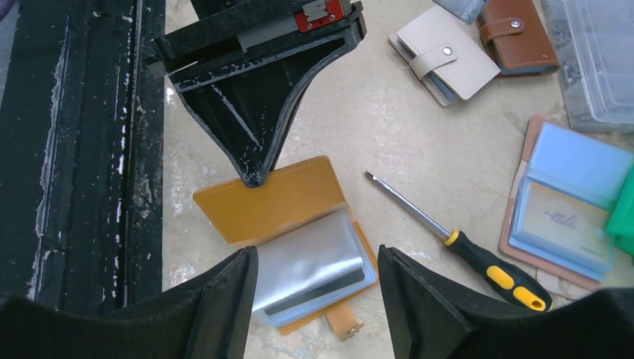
what depth is the mustard-yellow stitched leather card holder at pixel <270, 206> at
Answer:
about 23.7 cm
closer one? the surface at <244, 124> / the surface at <13, 160>
Answer:
the surface at <244, 124>
the depth at the slim screwdriver at pixel <457, 239>?
Answer:
about 29.5 cm
Depth to the surface at <208, 28>, please.
Answer:
about 13.9 cm
From where this photo was taken, how far away is the surface at <366, 336>?
Answer:
about 28.3 cm
How far is the surface at <327, 311> from me, looking through this camera?
Answer:
about 28.2 cm
